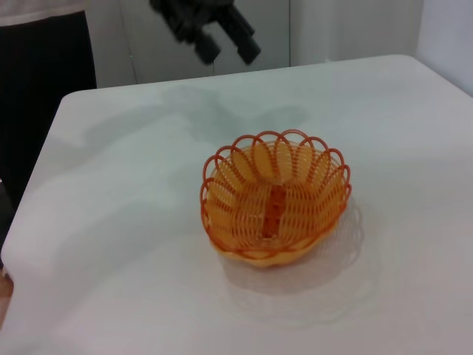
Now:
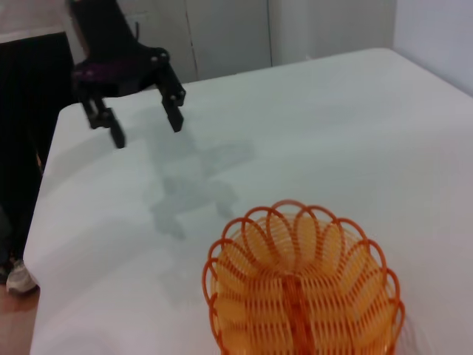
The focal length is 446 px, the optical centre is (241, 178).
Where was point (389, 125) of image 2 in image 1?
[405, 138]
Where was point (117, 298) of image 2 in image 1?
[93, 304]
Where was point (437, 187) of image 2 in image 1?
[452, 210]
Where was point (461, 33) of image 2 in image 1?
out of view
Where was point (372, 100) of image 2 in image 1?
[389, 110]
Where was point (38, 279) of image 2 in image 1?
[13, 276]
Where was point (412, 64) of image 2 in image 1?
[435, 75]
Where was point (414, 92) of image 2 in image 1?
[434, 105]
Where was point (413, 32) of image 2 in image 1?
[438, 41]
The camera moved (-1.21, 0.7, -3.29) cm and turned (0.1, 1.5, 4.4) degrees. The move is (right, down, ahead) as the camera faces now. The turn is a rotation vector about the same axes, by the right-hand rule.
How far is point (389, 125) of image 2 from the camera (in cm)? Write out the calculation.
In image 1: (405, 138)
Lens distortion: small
With the camera's turn undone = (405, 138) rotated by (-0.1, -1.5, -4.4) degrees = (388, 127)
Disparity in y = 127 - 125 = 2 px, too small to triangulate
Depth ~ 59.3 cm
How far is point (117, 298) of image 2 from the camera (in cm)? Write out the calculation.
In image 1: (93, 304)
Lens distortion: small
With the camera's turn undone = (93, 304) rotated by (-0.1, -1.5, -4.4) degrees = (90, 317)
Disparity in x = 90 - 117 = -27 px
Pixels from centre = 90 - 241 = -151 px
Depth = (focal length * move right - pixels from centre * move ahead) / disparity = (446 * (-1.21) - (-151) * (-3.29)) / (-27) = (-539.66 - 496.79) / (-27) = -1036.45 / (-27) = 38.4 cm
